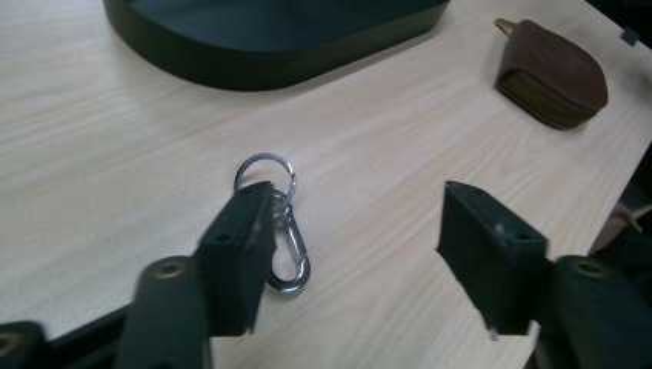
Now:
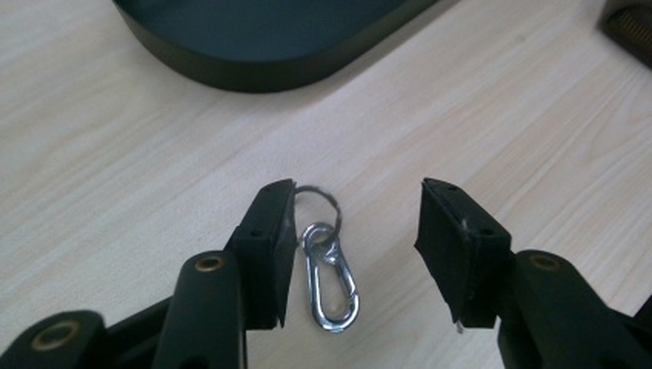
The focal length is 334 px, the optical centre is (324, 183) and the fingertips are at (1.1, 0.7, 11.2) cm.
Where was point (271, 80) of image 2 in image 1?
[238, 74]
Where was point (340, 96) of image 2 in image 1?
[297, 101]
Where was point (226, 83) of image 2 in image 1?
[197, 75]
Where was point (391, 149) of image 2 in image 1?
[340, 146]
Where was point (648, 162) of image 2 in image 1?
[548, 180]
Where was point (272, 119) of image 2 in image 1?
[236, 109]
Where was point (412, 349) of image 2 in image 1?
[363, 322]
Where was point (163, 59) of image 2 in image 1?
[140, 51]
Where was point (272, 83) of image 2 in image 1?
[239, 81]
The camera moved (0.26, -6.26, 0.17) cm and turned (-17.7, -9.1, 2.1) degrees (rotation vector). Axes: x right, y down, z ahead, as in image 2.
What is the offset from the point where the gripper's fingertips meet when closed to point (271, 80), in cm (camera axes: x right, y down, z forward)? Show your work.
Same point in image 1: (238, 74)
Lens distortion: small
Without the rotation = (238, 74) rotated by (17.7, 9.1, -2.1) degrees = (277, -49)
Shift in y = -49 - 80 = -129 px
Pixels from centre = -49 - 183 = -232 px
Depth = (focal length * move down - pixels from centre * move ahead) / shift = (334 * (-6.26) - (-232) * 0.17) / (-129) = (-2090.84 - (-39.44)) / (-129) = -2051.4 / (-129) = 15.9 cm
Right of the camera = (x - centre x) * depth / focal length = (271 - 324) * 15.9 / 334 = -2.5 cm
Down from the camera = (y - centre y) * depth / focal length = (80 - 183) * 15.9 / 334 = -4.9 cm
From the fingertips = (right, down, depth) - fingertips = (-2.5, -4.9, 15.9) - (1.1, 0.7, 11.2) = (-3.6, -5.6, 4.7) cm
Would closing now pinch that exact spot? no
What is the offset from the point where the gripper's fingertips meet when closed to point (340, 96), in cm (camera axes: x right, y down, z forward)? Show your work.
Same point in image 1: (297, 101)
Lens distortion: small
Without the rotation = (297, 101) rotated by (17.7, 9.1, -2.1) degrees = (345, -21)
Shift in y = -21 - 96 = -117 px
Pixels from centre = -21 - 183 = -204 px
Depth = (focal length * move down - pixels from centre * move ahead) / shift = (334 * (-6.26) - (-204) * 0.17) / (-117) = (-2090.84 - (-34.68)) / (-117) = -2056.16 / (-117) = 17.6 cm
Right of the camera = (x - centre x) * depth / focal length = (340 - 324) * 17.6 / 334 = 0.8 cm
Down from the camera = (y - centre y) * depth / focal length = (96 - 183) * 17.6 / 334 = -4.6 cm
From the fingertips = (right, down, depth) - fingertips = (0.8, -4.6, 17.6) - (1.1, 0.7, 11.2) = (-0.3, -5.3, 6.4) cm
Would closing now pinch that exact spot? no
